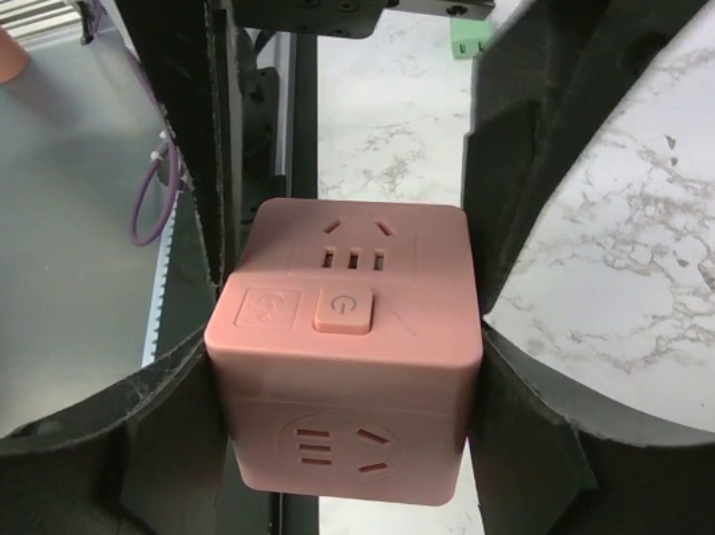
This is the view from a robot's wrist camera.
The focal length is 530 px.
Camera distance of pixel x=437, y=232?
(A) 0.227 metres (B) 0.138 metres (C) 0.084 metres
(B)
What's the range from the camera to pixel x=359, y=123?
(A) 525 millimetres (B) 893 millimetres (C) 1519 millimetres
(A)
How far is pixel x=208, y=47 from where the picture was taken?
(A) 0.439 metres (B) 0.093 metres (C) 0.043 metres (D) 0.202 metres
(B)
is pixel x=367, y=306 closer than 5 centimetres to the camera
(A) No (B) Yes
(A)
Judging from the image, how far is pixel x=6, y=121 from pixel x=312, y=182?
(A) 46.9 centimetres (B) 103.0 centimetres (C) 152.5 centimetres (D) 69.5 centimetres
(A)
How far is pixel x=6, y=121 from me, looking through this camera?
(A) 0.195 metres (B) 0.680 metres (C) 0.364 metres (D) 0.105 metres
(B)
